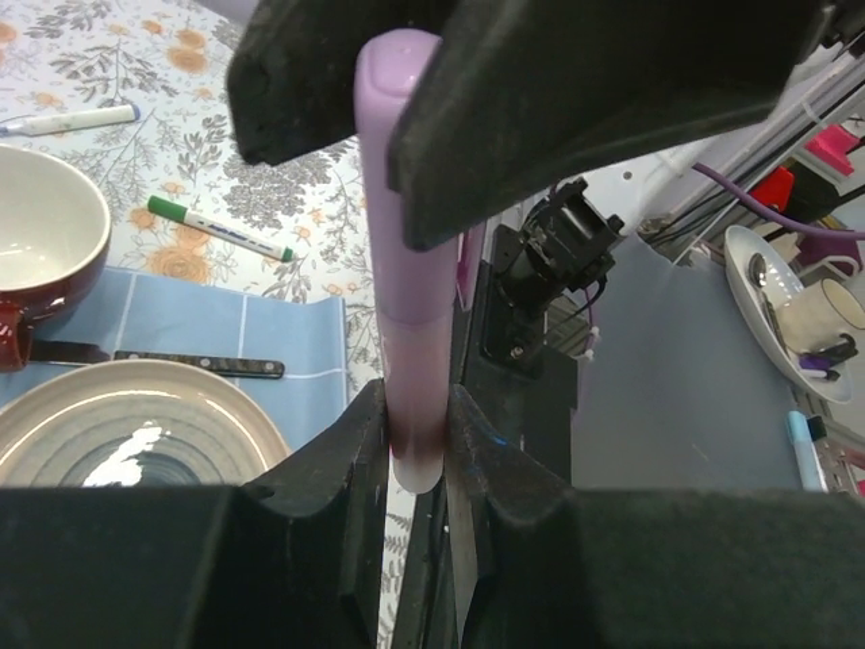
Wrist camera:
For someone opposite the camera, to bring the pink pen near (415, 283) closer to the green-ended pen near (164, 208), should I say move it to your left or right?
1. left
2. right
2
From the camera's view, a person staring at the pink pen near (415, 283) hears 'look at the green-ended pen near (164, 208)'. Which way do they turn, left or right?
1. left
2. right
1
